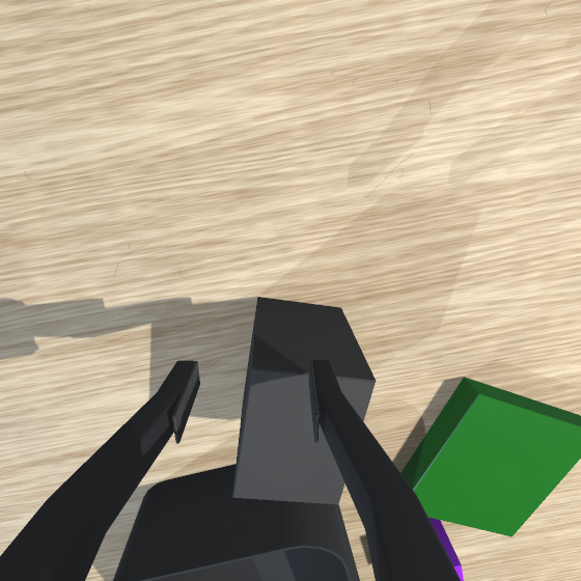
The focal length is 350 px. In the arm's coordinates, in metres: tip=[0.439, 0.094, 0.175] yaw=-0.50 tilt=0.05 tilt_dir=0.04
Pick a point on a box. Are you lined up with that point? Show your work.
Box: pixel (285, 406)
Spot straight below the gripper: (259, 292)
Offset right in the picture ≈ 0.014 m
Offset up in the picture ≈ -0.025 m
Picture right, in the arm's axes = (cos(yaw), sin(yaw)) = (cos(-0.50), sin(-0.50)) = (0.878, -0.479)
Picture up, in the arm's axes = (-sin(yaw), cos(yaw)) = (0.479, 0.878)
Move = offset right × picture right + offset up × picture up = 0.014 × (0.878, -0.479) + (-0.025) × (0.479, 0.878) = (0.000, -0.029) m
New position = tip + move = (0.439, 0.094) + (0.000, -0.029) = (0.439, 0.065) m
Length of the move = √(0.000² + (-0.029)²) = 0.029 m
Lined up (within 0.02 m)? 0.029 ≥ 0.02, so no
